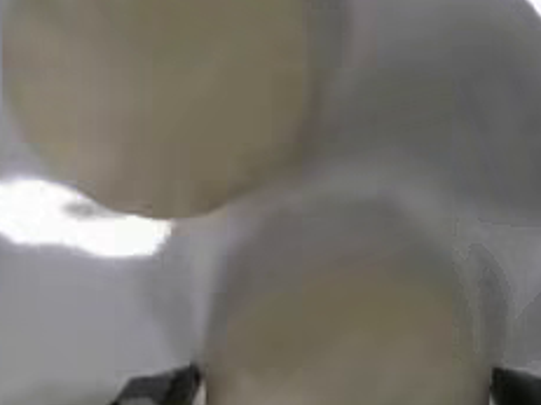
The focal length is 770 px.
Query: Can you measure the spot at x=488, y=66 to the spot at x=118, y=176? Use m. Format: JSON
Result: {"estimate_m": 0.107}
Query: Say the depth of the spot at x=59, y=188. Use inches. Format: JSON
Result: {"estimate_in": 8.9}
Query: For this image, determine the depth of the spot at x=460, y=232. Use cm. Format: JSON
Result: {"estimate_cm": 22.7}
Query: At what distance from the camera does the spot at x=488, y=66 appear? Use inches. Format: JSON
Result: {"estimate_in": 8.3}
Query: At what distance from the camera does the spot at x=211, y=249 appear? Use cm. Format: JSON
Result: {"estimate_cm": 22.9}
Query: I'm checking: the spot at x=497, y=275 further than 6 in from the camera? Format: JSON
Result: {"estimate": true}
